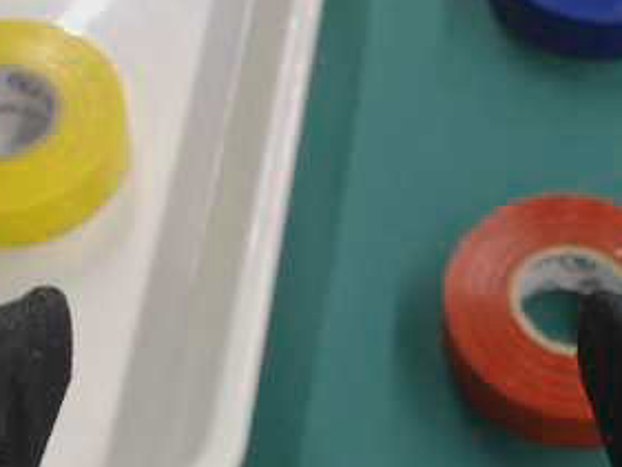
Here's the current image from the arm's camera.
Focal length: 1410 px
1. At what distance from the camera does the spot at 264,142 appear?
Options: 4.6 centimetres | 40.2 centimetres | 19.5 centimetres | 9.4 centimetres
40.2 centimetres
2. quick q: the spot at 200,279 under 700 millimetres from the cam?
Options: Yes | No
Yes
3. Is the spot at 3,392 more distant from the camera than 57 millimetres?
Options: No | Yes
Yes
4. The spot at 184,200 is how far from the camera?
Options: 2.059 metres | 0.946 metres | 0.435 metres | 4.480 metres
0.435 metres
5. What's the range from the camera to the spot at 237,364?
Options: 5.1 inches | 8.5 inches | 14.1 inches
14.1 inches
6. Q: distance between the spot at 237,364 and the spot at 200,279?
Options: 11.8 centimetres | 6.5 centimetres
6.5 centimetres
